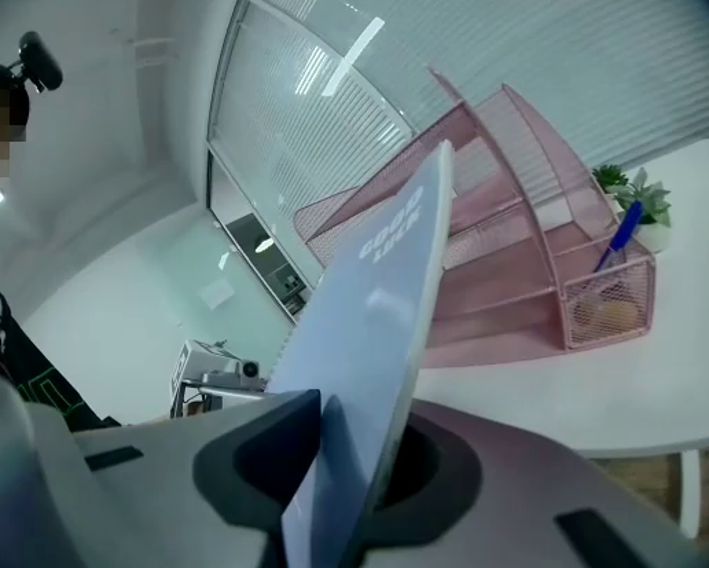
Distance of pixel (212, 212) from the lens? Approx. 200.1 centimeters.
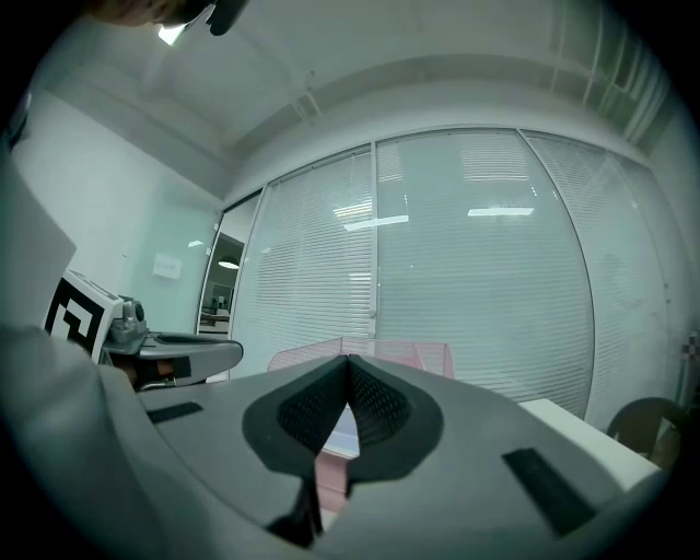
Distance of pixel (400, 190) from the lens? Approx. 83.7 centimeters.
